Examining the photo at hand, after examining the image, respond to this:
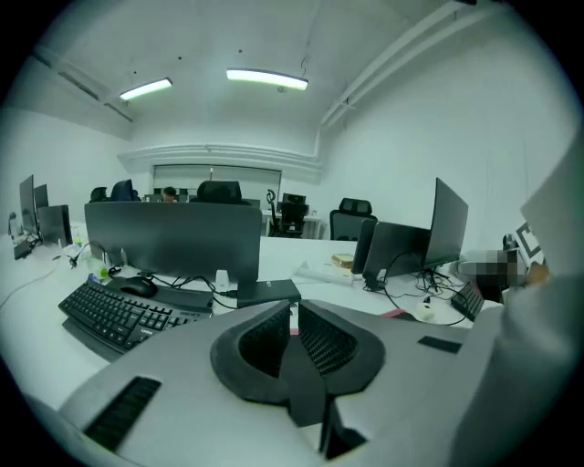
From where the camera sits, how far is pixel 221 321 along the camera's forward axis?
0.224 ft

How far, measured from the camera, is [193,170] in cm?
282.9

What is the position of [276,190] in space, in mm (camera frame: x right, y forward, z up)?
(-402, 3342, 1074)

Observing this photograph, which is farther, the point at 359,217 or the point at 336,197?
the point at 336,197

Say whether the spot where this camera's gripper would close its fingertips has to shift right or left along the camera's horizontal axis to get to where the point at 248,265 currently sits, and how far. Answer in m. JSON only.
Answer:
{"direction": "left", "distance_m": 0.143}

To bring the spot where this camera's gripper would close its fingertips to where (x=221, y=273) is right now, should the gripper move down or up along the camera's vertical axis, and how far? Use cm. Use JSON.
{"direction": "down", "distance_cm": 7.0}

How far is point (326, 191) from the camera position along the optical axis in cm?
301.4

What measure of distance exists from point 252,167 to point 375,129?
8.813ft

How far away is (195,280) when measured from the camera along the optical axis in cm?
38.1

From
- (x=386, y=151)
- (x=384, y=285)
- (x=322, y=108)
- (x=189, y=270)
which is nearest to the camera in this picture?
(x=189, y=270)

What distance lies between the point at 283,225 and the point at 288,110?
260.1 centimetres

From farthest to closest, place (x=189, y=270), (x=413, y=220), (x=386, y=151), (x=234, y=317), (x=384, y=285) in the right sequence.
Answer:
1. (x=386, y=151)
2. (x=413, y=220)
3. (x=384, y=285)
4. (x=189, y=270)
5. (x=234, y=317)

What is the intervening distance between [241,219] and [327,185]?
2.967 meters

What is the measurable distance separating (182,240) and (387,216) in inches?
72.82

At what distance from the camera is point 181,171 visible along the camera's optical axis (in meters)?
2.748

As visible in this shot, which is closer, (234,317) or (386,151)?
(234,317)

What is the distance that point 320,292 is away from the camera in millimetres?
437

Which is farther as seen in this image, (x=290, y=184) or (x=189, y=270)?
(x=290, y=184)

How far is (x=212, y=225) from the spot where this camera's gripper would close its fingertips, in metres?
0.341

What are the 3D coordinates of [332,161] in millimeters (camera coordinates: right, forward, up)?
(872, 2766, 1567)

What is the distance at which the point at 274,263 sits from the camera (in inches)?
24.10

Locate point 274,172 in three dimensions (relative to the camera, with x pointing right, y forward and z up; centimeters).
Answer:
(-46.6, 323.4, 149.6)

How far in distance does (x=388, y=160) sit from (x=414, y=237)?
4.705 ft

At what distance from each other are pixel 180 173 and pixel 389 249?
4.271 meters

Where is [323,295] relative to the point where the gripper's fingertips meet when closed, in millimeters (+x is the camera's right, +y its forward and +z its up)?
(93, 315, -153)

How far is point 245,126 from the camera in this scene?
94.87 inches

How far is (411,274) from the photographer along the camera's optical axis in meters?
0.586
